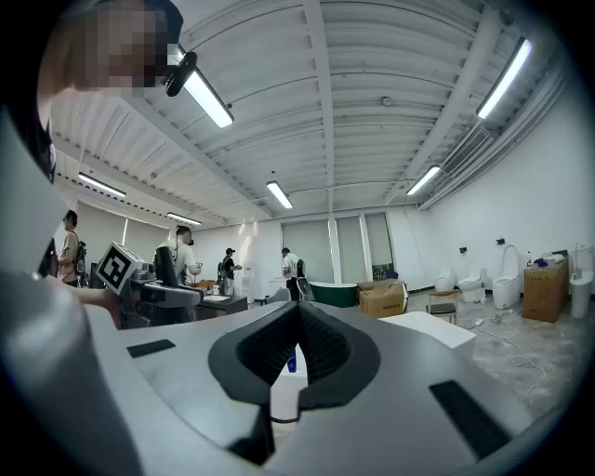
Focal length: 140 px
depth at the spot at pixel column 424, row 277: 3.22 m
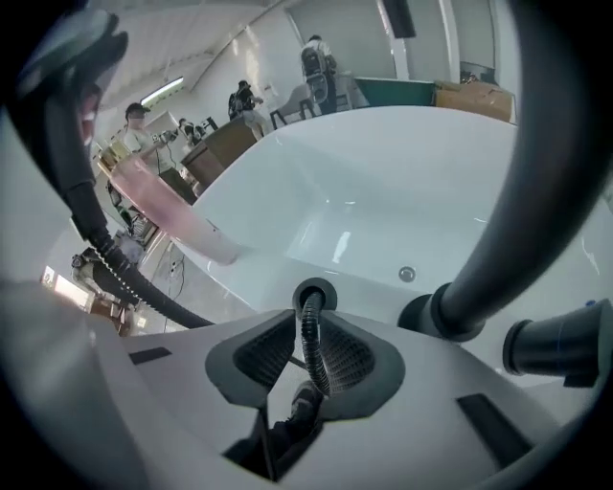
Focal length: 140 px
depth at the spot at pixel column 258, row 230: 0.66 m
